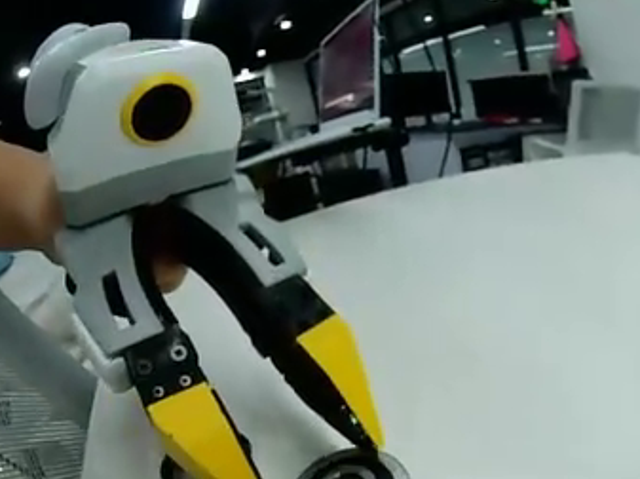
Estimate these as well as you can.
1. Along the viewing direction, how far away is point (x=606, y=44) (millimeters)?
Maybe 1623 millimeters.
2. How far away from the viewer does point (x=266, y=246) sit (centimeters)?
Looks like 16.1 centimeters.
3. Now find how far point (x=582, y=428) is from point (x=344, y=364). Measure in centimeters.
Estimated: 10.5 centimeters.
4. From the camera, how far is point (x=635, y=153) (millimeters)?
It's 1468 millimeters away.
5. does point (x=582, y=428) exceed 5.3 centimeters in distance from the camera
yes
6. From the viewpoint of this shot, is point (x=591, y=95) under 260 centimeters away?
yes
